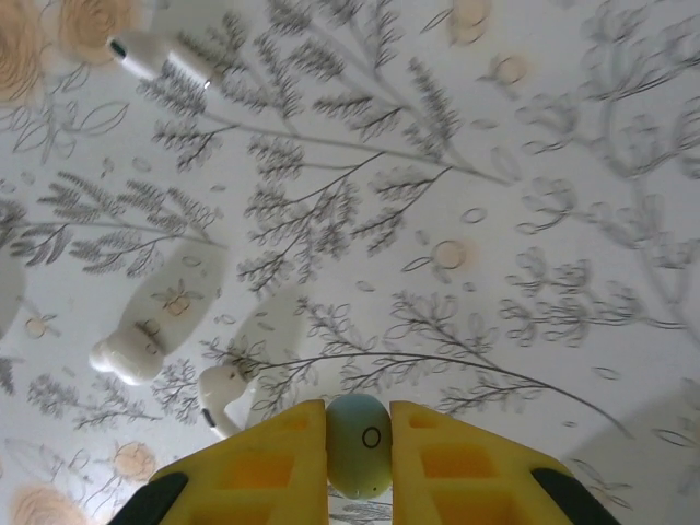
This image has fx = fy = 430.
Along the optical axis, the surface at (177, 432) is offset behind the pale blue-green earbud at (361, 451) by 0.08 m.
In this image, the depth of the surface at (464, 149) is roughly 0.12 m.
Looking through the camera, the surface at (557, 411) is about 0.13 m away.
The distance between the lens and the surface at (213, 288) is 0.15 m.
